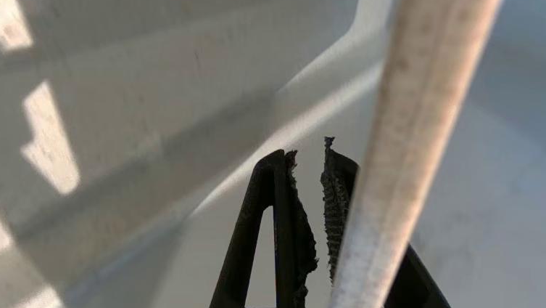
Q1. Quick check: how far is pixel x=32, y=105 from pixel x=494, y=80? I need it in cm.
A1. The 3D distance between pixel x=32, y=105 and pixel x=494, y=80 comes to 47.8 cm.

Q2. How far does pixel x=498, y=224 lie from the point of view of this shot? I need it in cm.
A2. The camera is separated from pixel x=498, y=224 by 37.7 cm.

Q3. Pixel x=72, y=165 vs pixel x=494, y=80, which is nearer the lens?
A3. Between pixel x=494, y=80 and pixel x=72, y=165, the nearer to the camera turns out to be pixel x=72, y=165.

Q4. Compare pixel x=9, y=133 with pixel x=72, y=200: which one is closer to the camera?
A4. Comparing pixel x=9, y=133 with pixel x=72, y=200, the nearer to the camera is pixel x=9, y=133.

Q5. Depth estimate for pixel x=121, y=129, please. I need it in cm.
A5. The camera depth at pixel x=121, y=129 is 28.4 cm.

Q6. How far into the scene is pixel x=32, y=105, counting from the camera? I need it in cm.
A6. From where the picture was taken, pixel x=32, y=105 is about 23.0 cm away.

